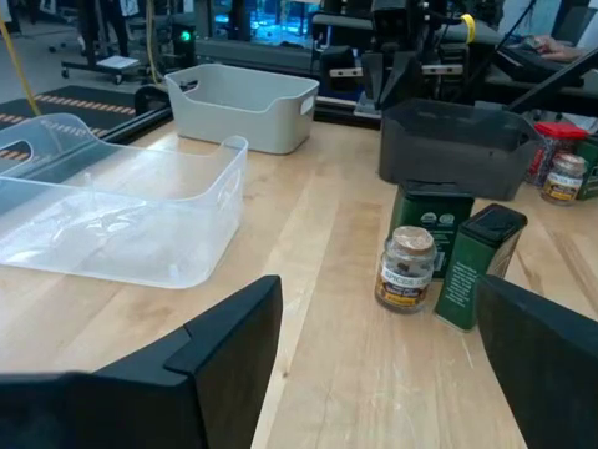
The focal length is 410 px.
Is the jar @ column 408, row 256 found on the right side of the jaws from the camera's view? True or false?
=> True
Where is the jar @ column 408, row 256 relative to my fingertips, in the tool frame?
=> Right 4.0 centimetres / down 6.3 centimetres / forward 17.2 centimetres
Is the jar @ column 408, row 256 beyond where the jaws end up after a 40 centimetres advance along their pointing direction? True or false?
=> False
